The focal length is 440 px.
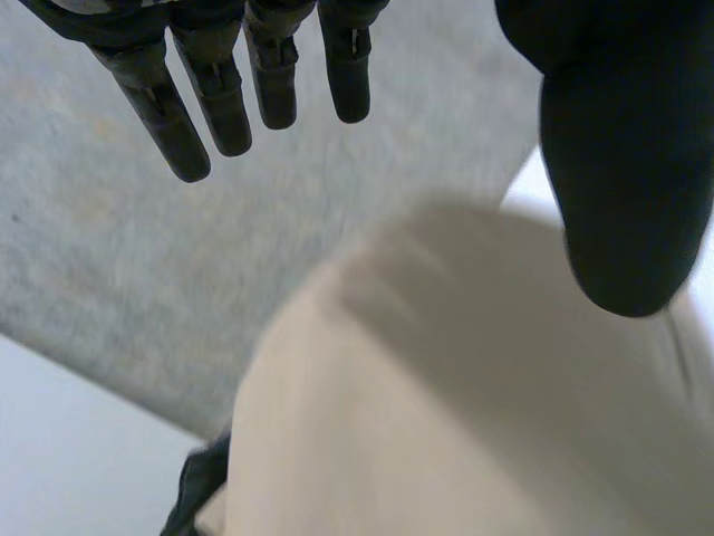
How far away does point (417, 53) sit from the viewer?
531mm

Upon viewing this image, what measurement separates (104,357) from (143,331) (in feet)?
0.186

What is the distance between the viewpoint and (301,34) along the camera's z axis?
0.507m

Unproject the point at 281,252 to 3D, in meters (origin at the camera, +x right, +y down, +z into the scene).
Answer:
(-0.094, -0.023, 0.540)

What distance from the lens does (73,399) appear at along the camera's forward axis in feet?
1.553

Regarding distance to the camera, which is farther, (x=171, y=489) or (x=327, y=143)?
(x=327, y=143)

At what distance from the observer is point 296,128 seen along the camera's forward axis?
1.708 feet

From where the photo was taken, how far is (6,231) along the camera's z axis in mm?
491

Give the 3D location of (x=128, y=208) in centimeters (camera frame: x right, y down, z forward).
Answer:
(-26.7, -7.4, 50.7)

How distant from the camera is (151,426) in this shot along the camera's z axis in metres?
0.507

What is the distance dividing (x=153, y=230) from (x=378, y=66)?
0.333m

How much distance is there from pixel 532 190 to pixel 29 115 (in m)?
0.569

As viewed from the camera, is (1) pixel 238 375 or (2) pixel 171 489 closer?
(2) pixel 171 489

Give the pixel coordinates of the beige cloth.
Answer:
(469, 403)

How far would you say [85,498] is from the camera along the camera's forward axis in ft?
1.416

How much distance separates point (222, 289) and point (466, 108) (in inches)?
14.91

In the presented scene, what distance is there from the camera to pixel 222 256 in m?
0.530

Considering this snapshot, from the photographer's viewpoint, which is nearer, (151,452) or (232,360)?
(151,452)
